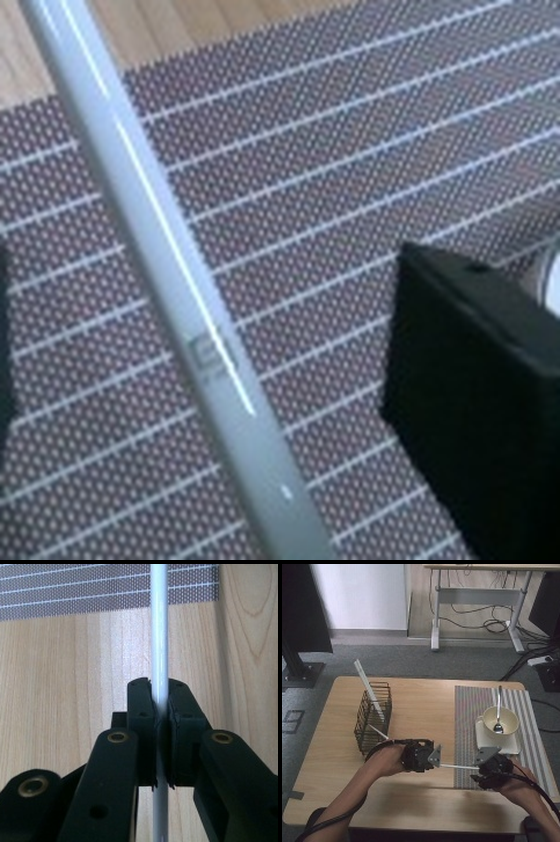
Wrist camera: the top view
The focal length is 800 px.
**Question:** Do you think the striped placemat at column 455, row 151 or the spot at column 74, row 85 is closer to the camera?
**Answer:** The spot at column 74, row 85

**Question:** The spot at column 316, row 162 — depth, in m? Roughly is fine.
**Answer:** 0.20 meters

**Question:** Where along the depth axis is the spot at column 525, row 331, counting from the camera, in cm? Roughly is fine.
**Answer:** 8 centimeters

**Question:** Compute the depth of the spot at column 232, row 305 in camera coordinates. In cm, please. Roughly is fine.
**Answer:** 18 centimeters

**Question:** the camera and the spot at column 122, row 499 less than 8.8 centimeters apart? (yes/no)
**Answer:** No

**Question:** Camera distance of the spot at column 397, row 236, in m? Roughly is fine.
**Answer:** 0.20 meters

